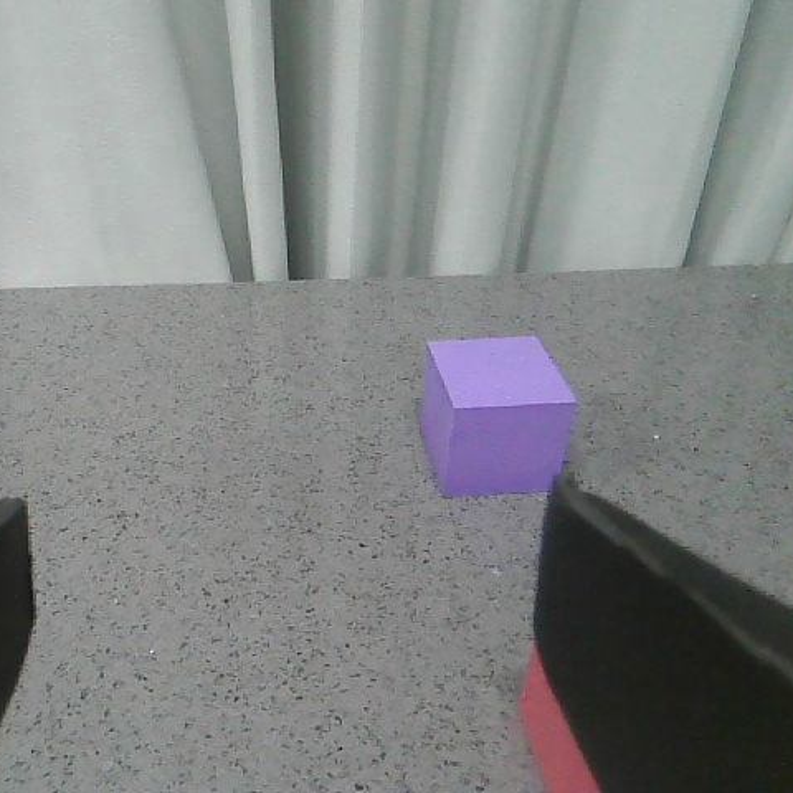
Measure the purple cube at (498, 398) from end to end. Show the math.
Real size ≈ 8.3 cm
Opposite edges: (498, 337), (498, 493)
Size in pixels = 493 − 337 = 156 px
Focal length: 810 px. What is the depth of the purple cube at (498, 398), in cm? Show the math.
Depth = focal length × real size ÷ size in pixels = 810 × 8.3 ÷ 156 = 43.1 cm
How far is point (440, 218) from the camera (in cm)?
62.2
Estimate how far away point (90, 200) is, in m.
0.590
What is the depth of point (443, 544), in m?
0.398
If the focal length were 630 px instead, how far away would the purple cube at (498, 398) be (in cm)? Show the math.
Depth = focal length × real size ÷ size in pixels = 630 × 8.3 ÷ 156 = 33.5 cm
